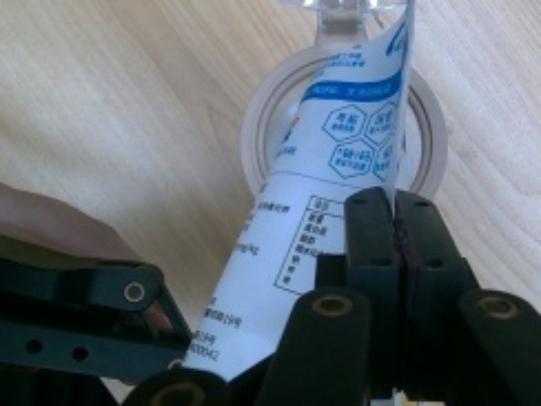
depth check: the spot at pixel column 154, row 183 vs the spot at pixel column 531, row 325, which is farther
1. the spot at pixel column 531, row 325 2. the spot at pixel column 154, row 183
2
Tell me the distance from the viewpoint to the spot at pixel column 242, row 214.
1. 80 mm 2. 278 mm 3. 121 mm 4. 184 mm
2
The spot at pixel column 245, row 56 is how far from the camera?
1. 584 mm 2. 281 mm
2
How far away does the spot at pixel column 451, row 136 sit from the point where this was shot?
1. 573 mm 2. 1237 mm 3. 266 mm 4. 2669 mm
3
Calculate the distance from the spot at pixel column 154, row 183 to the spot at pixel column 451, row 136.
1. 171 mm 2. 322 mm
1
